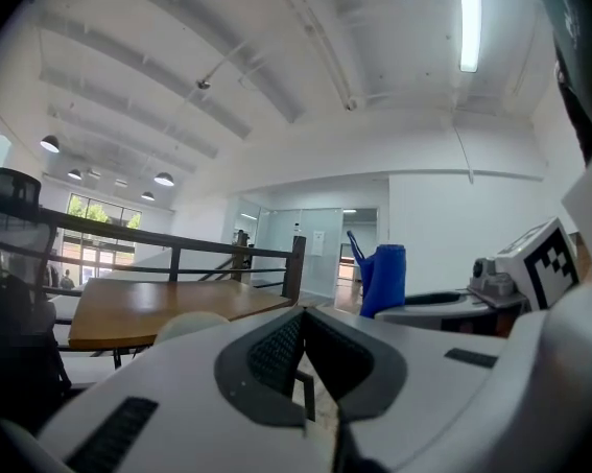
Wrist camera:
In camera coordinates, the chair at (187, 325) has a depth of 39 centimeters.
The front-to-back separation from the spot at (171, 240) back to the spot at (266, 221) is 422 centimeters.
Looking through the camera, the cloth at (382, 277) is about 12 centimeters away.
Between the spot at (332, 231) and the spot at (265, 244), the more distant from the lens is the spot at (265, 244).
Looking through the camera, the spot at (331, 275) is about 385 centimeters away.
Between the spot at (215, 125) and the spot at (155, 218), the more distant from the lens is the spot at (155, 218).
